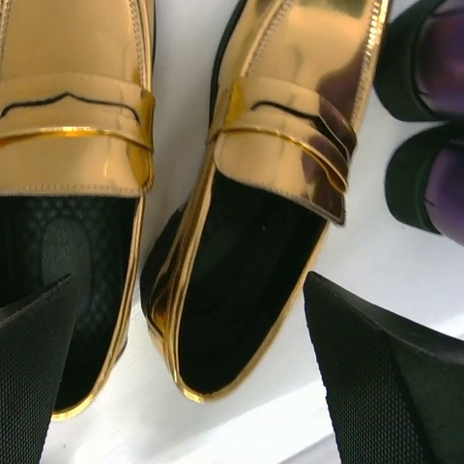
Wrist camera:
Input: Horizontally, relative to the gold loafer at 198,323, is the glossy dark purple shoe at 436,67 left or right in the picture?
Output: Right.
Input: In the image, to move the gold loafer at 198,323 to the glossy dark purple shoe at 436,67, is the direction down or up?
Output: Up.
